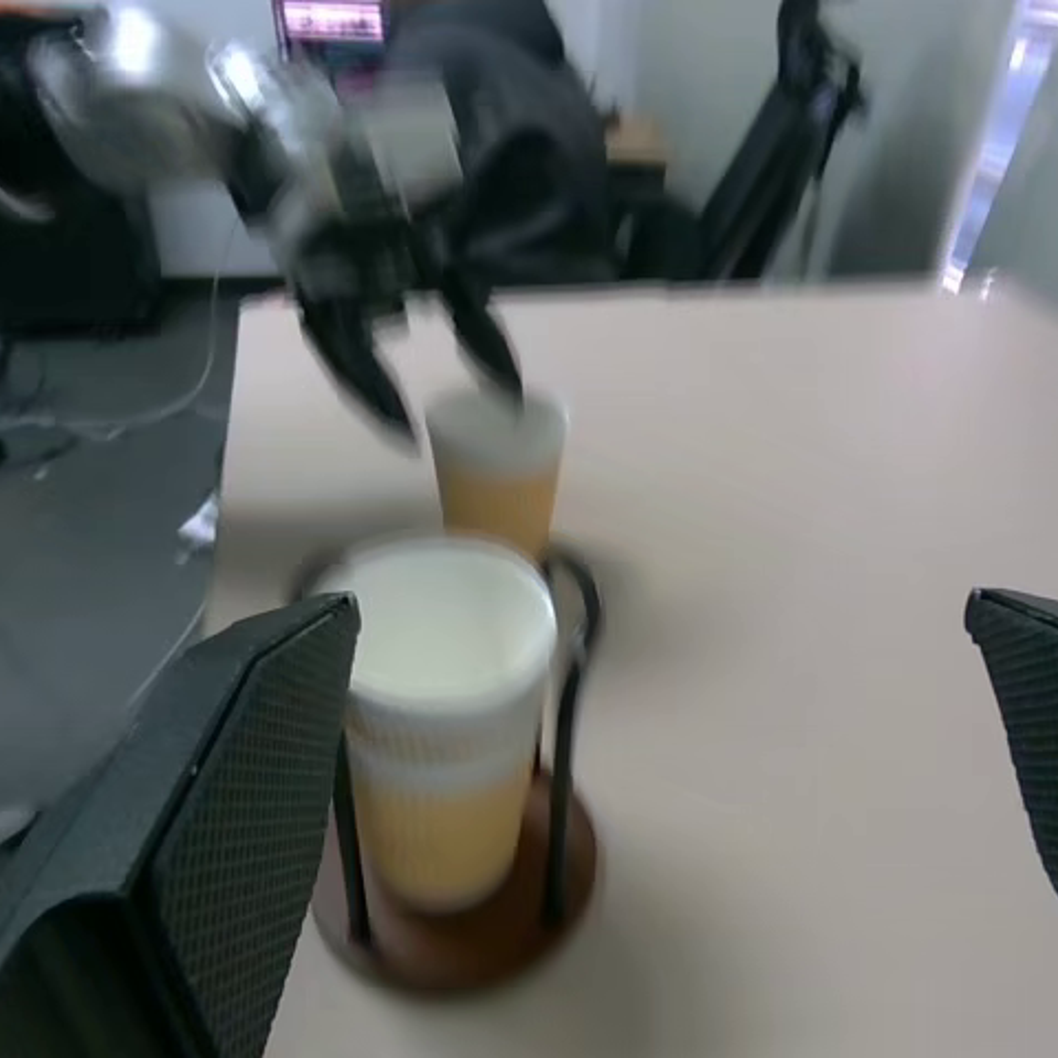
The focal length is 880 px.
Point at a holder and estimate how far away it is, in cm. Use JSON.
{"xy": [457, 926], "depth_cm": 28.6}
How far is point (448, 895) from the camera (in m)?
0.283
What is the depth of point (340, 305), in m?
0.374
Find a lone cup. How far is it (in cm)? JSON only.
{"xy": [497, 474], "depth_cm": 40.8}
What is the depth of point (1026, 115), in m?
1.076
